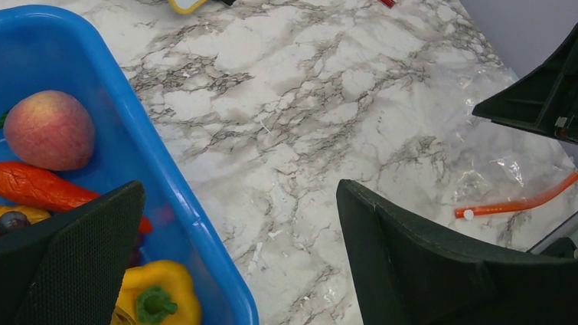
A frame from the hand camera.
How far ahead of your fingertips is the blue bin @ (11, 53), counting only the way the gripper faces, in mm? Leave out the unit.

142

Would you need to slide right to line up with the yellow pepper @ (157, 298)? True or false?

False.

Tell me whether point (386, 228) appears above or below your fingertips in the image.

Below.

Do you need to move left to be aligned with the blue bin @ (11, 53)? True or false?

True.

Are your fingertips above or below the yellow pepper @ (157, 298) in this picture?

Above.

